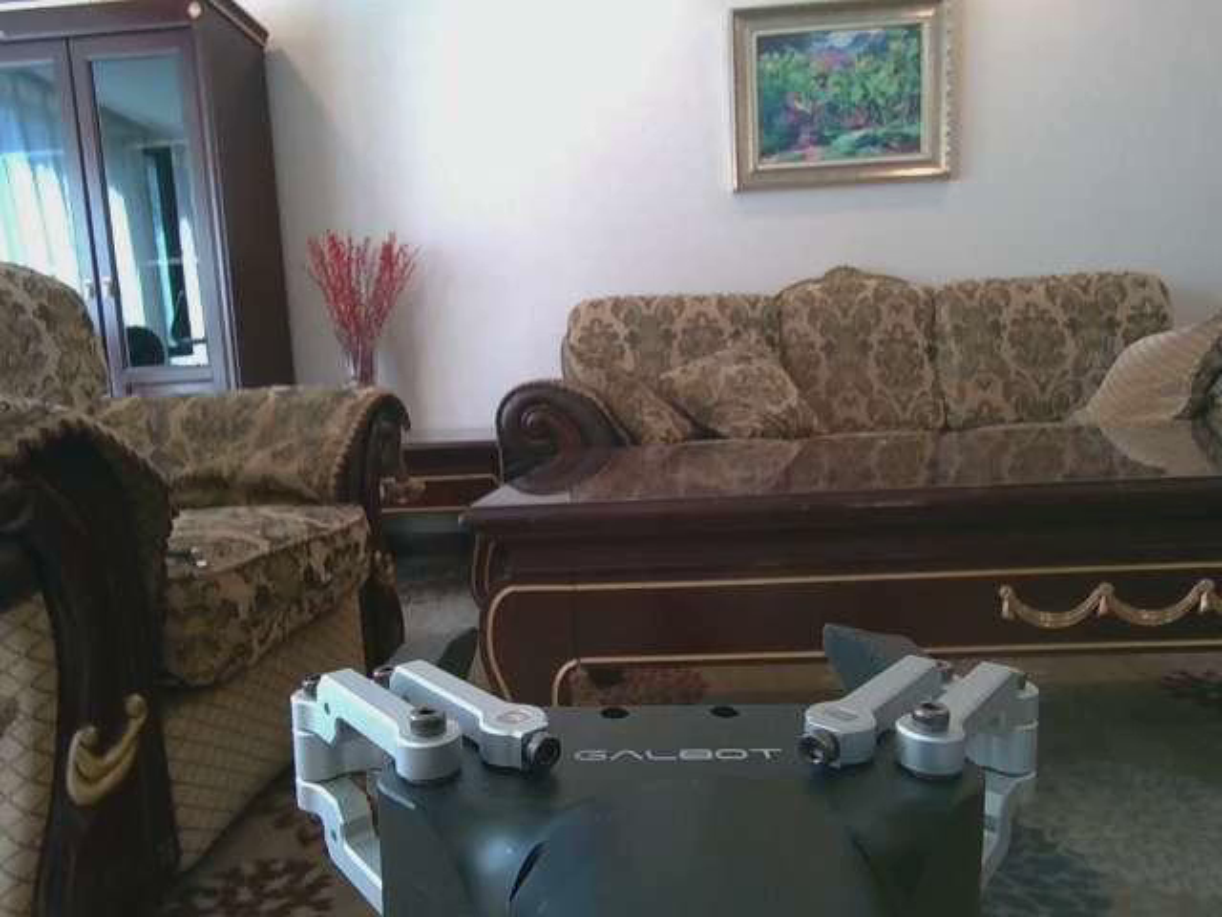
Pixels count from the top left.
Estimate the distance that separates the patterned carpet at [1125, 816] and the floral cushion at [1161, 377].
I get 155.4 cm.
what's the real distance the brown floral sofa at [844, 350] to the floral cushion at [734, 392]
Roughly 49.3 cm.
